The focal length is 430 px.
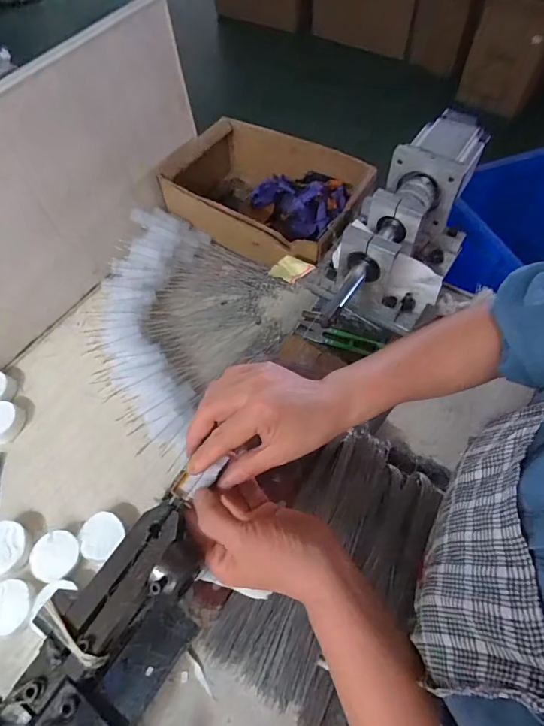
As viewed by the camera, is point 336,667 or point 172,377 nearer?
point 336,667

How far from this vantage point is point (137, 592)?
0.988 feet

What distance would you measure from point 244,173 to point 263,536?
66.9 cm

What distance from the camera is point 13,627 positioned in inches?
16.16

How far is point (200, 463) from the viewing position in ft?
1.068

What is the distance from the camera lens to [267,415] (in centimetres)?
31.3

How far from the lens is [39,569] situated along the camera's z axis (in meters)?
0.434

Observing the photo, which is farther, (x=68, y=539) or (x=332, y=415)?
(x=68, y=539)

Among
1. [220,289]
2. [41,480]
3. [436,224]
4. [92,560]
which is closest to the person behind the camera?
[92,560]

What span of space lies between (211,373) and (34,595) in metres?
0.296

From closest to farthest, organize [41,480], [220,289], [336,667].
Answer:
1. [336,667]
2. [41,480]
3. [220,289]

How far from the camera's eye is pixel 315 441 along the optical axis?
0.333 meters

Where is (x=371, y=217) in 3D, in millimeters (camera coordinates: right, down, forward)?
(117, -172, 503)

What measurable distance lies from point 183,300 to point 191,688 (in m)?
0.447

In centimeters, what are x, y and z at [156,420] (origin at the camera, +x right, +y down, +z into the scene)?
(-13.1, 6.6, 48.6)

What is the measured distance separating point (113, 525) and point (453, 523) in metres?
0.335

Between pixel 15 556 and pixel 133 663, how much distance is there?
0.555ft

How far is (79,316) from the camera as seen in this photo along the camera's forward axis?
0.608 metres

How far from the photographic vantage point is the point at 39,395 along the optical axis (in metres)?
0.562

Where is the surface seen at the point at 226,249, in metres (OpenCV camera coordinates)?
(-0.071, -0.176, 0.664)

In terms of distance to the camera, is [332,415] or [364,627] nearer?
[364,627]

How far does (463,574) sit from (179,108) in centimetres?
67.0

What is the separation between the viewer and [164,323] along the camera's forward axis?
0.570 meters
